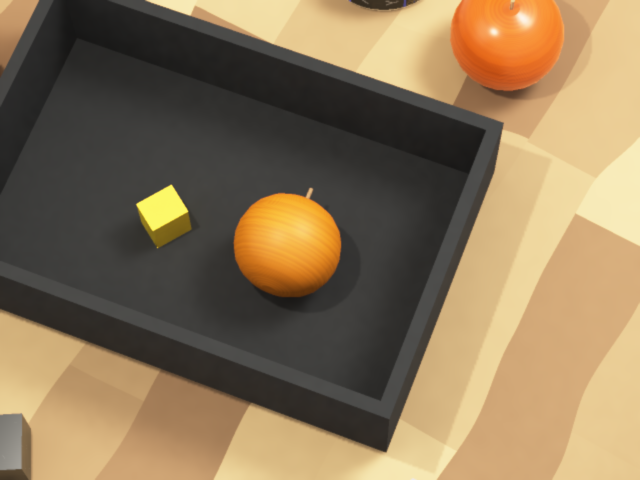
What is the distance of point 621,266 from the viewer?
1.148m

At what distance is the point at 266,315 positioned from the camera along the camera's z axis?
1.135 meters

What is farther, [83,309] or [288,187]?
[288,187]

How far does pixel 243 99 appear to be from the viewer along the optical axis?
119.0cm

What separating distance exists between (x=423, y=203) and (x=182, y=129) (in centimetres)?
16.5

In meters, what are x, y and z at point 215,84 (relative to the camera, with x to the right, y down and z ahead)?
(-0.069, -0.102, 1.192)

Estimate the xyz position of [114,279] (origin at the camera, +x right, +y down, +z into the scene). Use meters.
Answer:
(-0.130, 0.025, 1.145)

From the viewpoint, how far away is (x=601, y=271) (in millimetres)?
1146

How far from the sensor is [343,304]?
1.137 m

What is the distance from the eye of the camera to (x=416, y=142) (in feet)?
3.791

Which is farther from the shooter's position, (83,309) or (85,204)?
(85,204)

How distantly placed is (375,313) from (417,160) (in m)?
0.108

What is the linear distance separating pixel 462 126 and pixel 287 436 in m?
0.218

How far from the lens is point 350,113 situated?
1.153 metres

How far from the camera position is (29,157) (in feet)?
3.861

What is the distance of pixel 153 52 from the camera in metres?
1.183

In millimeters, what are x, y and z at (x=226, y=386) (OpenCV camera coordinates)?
(-57, 89, 1105)

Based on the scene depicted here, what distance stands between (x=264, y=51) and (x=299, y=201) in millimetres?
99

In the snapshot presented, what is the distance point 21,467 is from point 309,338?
0.194 metres

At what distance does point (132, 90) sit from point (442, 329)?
260 millimetres
